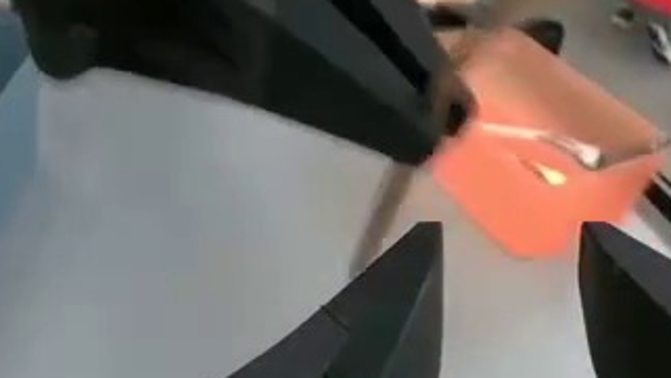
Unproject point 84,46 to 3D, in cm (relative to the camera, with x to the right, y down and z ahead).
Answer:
(-4.4, -2.6, 13.1)

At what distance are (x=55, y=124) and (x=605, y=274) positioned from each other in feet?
1.491

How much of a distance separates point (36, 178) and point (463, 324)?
0.265m

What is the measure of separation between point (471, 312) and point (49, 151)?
0.280m

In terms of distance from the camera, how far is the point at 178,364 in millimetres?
341

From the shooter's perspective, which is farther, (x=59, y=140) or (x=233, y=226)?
(x=59, y=140)

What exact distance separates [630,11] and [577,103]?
2.767m

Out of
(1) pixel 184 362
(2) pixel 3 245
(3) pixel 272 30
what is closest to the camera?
(3) pixel 272 30

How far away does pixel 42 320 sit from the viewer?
1.169ft

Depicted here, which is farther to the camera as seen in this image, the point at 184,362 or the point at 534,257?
the point at 534,257

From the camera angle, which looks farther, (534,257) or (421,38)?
(534,257)

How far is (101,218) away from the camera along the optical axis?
16.35 inches

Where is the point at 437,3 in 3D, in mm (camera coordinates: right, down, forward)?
(107, -193, 685)

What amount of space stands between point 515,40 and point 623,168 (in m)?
0.185

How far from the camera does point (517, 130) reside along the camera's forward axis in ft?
1.570

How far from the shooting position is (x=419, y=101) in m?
0.120

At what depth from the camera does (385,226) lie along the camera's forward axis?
41.4 centimetres

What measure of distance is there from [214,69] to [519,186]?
0.290 m

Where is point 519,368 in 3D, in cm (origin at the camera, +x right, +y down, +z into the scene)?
(9.7, 9.4, 35.1)

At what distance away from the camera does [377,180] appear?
1.530ft

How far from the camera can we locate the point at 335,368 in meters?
0.064

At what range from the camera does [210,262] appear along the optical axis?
15.55 inches

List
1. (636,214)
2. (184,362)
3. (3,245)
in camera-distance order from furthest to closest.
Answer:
(636,214) → (3,245) → (184,362)
